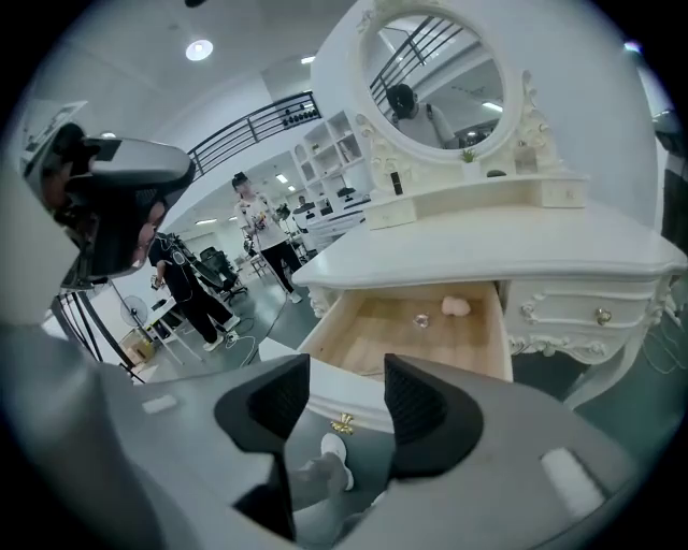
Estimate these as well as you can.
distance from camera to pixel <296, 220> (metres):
3.03
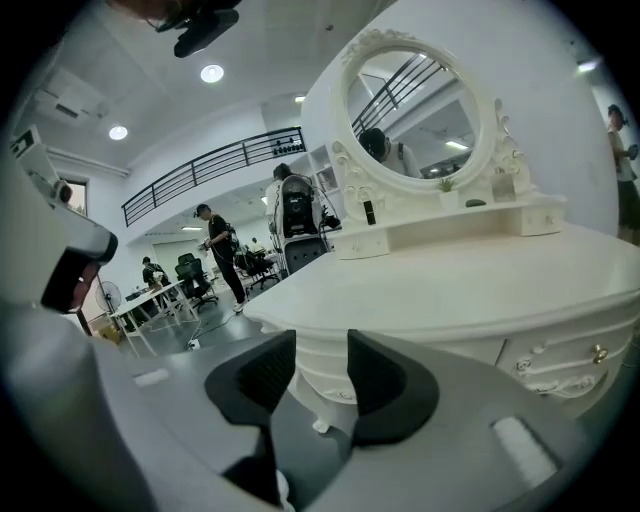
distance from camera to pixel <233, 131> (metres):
3.07
